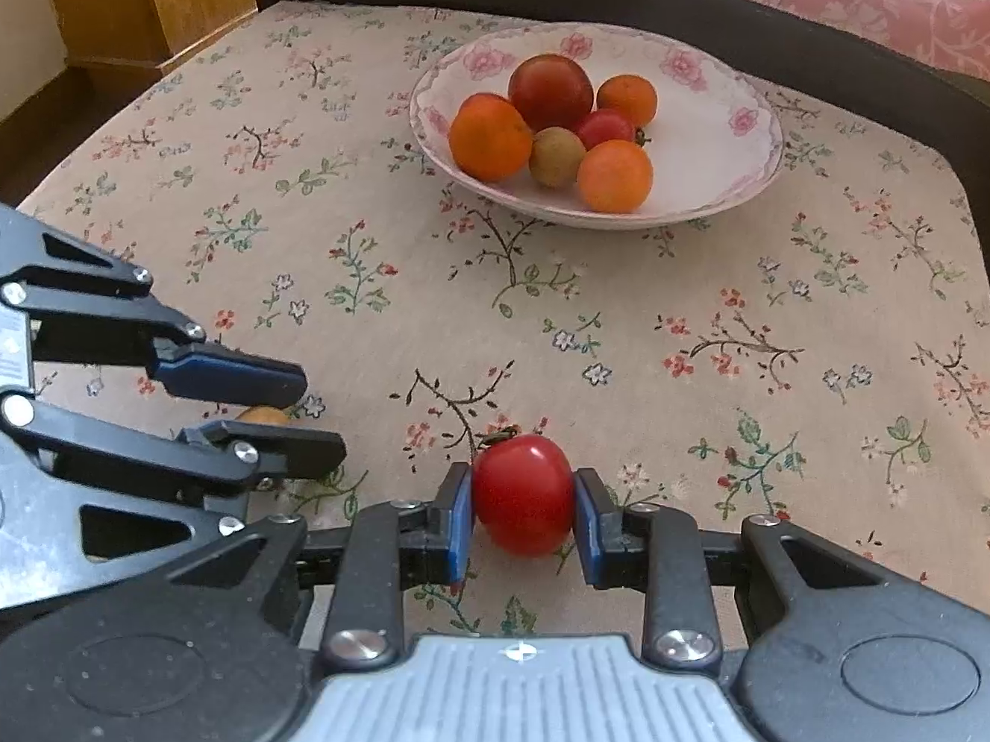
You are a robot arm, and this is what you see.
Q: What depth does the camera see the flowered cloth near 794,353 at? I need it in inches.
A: It's 8.1 in away.
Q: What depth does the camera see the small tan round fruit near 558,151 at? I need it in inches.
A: It's 9.1 in away.
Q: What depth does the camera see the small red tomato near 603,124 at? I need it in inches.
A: It's 9.5 in away.
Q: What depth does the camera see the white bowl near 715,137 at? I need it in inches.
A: It's 10.6 in away.
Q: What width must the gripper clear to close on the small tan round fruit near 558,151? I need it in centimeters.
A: The small tan round fruit near 558,151: about 2.2 cm.
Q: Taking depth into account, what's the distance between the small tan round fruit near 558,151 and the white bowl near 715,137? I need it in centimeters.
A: Around 9.9 cm.
